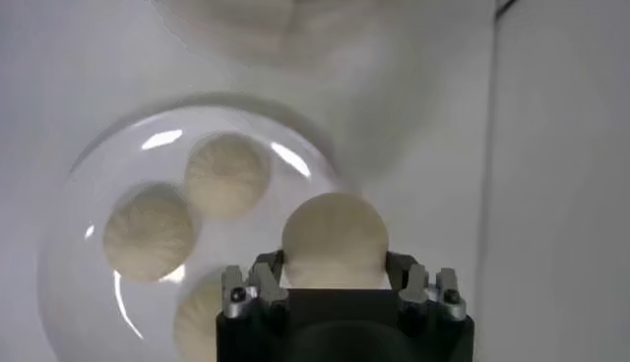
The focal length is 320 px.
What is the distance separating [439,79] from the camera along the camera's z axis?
1.505 feet

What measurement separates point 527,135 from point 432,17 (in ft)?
0.74

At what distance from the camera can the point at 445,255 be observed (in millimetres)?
444

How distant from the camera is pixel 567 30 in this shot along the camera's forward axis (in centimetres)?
32.9

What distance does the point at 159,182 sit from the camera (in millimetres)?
362

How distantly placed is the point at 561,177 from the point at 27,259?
1.799ft

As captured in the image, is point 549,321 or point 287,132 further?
point 287,132

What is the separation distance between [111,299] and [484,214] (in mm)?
442

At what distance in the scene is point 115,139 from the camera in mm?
365

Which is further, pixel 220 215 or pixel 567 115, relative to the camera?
pixel 220 215

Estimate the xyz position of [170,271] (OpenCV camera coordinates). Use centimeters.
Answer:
(-16.8, 10.1, 36.5)

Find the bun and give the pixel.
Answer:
(335, 239)

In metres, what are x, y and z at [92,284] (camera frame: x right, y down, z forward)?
(-0.245, 0.111, 0.346)

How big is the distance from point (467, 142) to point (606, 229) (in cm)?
22.9

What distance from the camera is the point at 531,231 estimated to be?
1.047 feet

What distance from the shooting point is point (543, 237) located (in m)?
0.30

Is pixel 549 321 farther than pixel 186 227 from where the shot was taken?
No

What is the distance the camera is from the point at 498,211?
14.53 inches
